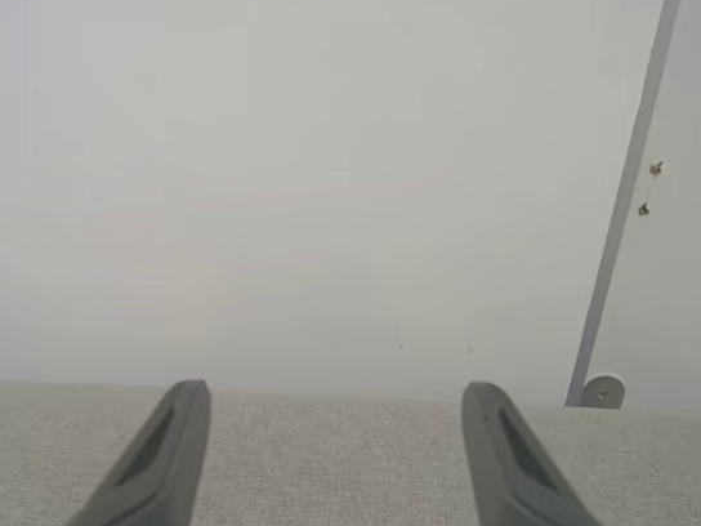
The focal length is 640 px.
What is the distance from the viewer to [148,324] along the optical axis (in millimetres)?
544

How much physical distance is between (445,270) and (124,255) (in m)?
0.265

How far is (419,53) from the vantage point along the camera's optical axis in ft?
1.539

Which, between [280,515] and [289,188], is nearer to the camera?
[280,515]

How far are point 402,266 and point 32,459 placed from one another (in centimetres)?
31.0

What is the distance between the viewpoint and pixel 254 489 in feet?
1.034

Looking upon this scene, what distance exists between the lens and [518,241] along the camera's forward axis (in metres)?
0.527

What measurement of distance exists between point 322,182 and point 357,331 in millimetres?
135

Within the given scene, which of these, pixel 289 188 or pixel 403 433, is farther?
pixel 289 188

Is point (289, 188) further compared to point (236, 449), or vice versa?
point (289, 188)

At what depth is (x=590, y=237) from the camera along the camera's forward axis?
529 mm

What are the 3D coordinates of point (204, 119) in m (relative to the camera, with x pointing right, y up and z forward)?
(-0.109, 0.107, 0.482)

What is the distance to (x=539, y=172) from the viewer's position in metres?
0.506

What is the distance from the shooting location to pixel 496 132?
0.493 meters

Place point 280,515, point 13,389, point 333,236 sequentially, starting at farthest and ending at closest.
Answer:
point 333,236 → point 13,389 → point 280,515

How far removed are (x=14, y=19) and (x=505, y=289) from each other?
0.428m

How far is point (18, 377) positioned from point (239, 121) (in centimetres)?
30.9

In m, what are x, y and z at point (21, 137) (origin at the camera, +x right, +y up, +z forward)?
(-0.251, 0.096, 0.482)

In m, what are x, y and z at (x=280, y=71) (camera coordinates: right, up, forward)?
(-0.051, 0.139, 0.470)

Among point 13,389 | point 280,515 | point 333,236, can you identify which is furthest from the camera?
point 333,236

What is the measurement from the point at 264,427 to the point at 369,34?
0.283 meters

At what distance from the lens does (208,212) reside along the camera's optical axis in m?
0.508

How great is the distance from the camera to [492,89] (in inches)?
18.96
